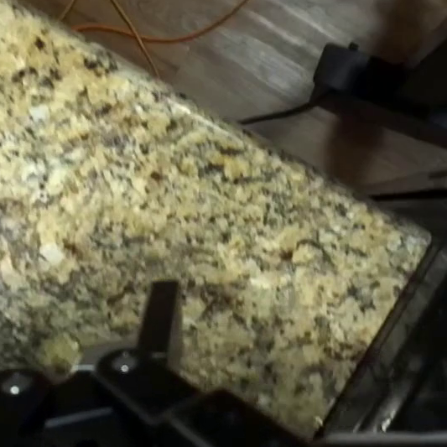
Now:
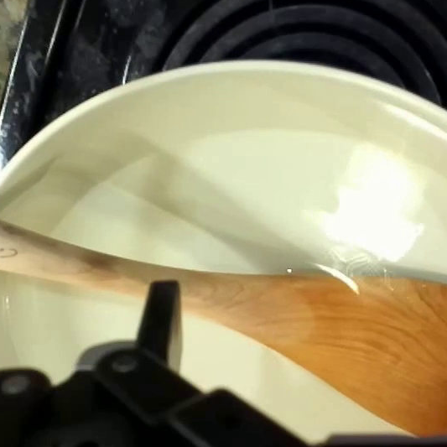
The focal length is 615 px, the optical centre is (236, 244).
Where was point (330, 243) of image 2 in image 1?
out of view
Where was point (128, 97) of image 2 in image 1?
out of view
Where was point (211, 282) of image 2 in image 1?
out of view
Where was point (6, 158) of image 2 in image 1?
out of view
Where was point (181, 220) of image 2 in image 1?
out of view
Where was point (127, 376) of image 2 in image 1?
on the gripper
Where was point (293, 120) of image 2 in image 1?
out of view
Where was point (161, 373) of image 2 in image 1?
on the gripper
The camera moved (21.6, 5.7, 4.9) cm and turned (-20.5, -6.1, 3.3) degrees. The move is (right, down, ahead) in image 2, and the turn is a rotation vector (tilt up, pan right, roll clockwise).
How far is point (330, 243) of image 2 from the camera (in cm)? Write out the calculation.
Match in image 1: out of view, so can't triangulate
Estimated depth ≈ 29.7 cm
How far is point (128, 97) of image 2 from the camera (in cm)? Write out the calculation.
Match in image 1: out of view, so can't triangulate
Estimated depth ≈ 23.6 cm
